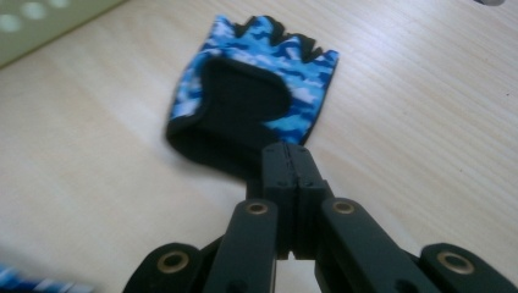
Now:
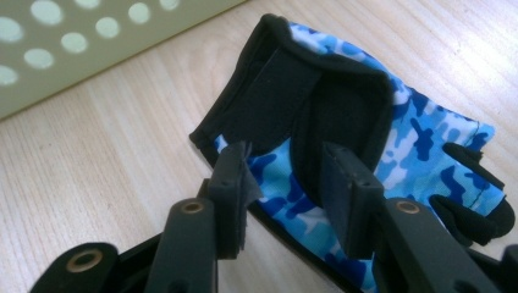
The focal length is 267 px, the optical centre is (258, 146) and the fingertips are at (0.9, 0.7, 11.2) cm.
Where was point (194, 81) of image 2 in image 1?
[134, 37]
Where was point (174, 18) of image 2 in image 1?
out of view
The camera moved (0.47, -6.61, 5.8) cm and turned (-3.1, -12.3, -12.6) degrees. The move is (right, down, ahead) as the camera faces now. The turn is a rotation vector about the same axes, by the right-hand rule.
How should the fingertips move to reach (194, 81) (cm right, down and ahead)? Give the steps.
Match in image 1: (134, 37)
Lens distortion: small
With the camera's turn undone = (134, 37) rotated by (3.1, 12.3, 12.6) degrees = (222, 10)
Shift in y = 10 - 81 = -71 px
Pixels from centre = 10 - 146 = -136 px
Depth = (focal length × move down - pixels from centre × move ahead) / shift = (267 × (-6.61) - (-136) × 5.8) / (-71) = (-1764.87 - (-788.8)) / (-71) = -976.07 / (-71) = 13.7 cm
Right of the camera = (x - centre x) × depth / focal length = (194 - 258) × 13.7 / 267 = -3.3 cm
Down from the camera = (y - centre y) × depth / focal length = (81 - 146) × 13.7 / 267 = -3.3 cm
Offset = (right, down, depth) - fingertips = (-3.3, -3.3, 13.7) - (0.9, 0.7, 11.2) = (-4.2, -4.0, 2.5) cm
Between the fingers? no
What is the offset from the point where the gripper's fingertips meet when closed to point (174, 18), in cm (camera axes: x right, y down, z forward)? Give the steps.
Match in image 1: out of view, so can't triangulate
Estimated depth ≈ 13.1 cm
Right of the camera = (x - centre x) × depth / focal length = (174 - 258) × 13.1 / 267 = -4.1 cm
Down from the camera = (y - centre y) × depth / focal length = (18 - 146) × 13.1 / 267 = -6.3 cm
Offset = (right, down, depth) - fingertips = (-4.1, -6.3, 13.1) - (0.9, 0.7, 11.2) = (-5.0, -7.0, 1.9) cm
Between the fingers? no
